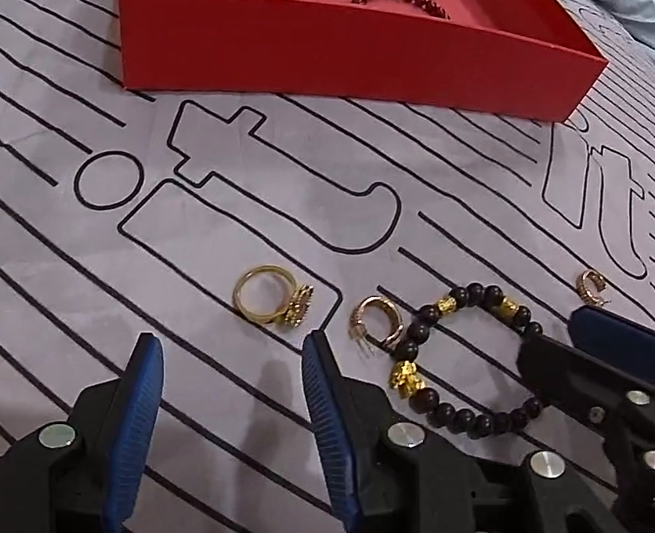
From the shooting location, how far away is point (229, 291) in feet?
0.50

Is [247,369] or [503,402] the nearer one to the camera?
[247,369]

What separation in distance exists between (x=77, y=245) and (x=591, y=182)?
0.830 ft

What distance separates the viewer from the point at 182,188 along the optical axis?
0.16 meters

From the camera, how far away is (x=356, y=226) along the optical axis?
178mm

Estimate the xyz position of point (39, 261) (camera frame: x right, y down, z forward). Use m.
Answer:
(-0.092, 0.000, 0.135)

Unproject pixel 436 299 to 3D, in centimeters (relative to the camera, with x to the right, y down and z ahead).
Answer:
(4.0, 1.2, 17.4)

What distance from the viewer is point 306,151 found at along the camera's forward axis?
0.19 m

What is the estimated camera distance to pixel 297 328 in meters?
0.15

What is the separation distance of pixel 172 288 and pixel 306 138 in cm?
8.5

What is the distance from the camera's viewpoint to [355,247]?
173 mm

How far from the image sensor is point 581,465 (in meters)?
0.16

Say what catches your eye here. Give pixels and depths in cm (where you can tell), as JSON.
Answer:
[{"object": "red box", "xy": [354, 62], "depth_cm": 18.7}, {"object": "gold ring", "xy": [269, 295]}]

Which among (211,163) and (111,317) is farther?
(211,163)

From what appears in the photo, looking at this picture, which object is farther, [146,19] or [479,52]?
[479,52]

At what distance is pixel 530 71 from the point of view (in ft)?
0.68

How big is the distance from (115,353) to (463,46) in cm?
18.0

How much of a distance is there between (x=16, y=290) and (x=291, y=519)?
0.11 meters
